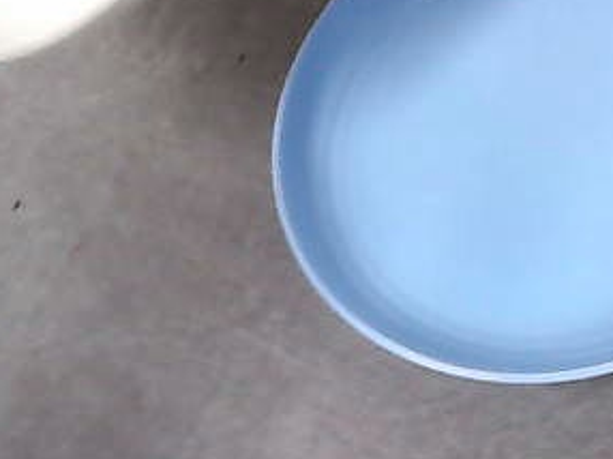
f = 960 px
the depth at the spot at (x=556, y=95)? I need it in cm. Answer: 36.3 cm.
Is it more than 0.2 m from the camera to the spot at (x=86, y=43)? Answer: Yes.
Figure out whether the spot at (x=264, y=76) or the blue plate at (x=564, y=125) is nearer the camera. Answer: The blue plate at (x=564, y=125).
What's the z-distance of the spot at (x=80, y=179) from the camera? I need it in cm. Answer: 43.6 cm.
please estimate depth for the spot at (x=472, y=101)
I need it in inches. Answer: 14.7 in.
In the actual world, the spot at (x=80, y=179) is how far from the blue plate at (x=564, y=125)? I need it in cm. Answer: 21.2 cm.
